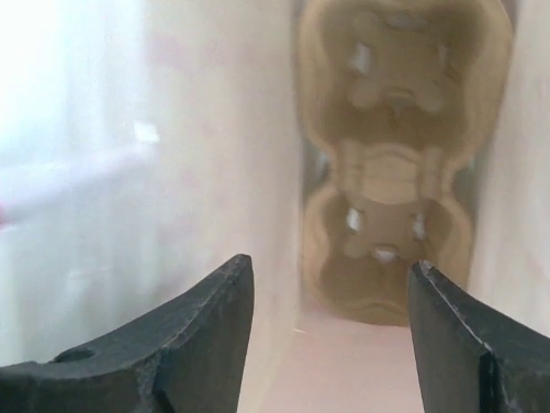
Q: please estimate depth for the carrier at (395,163)
[centimeters] No need to be exact. Use a full sentence.
A: The carrier at (395,163) is at a depth of 28 centimeters.
Q: Is the carrier at (395,163) right of the gripper or left of it? Use a full sentence.
A: Measured against the claw, the carrier at (395,163) lies right.
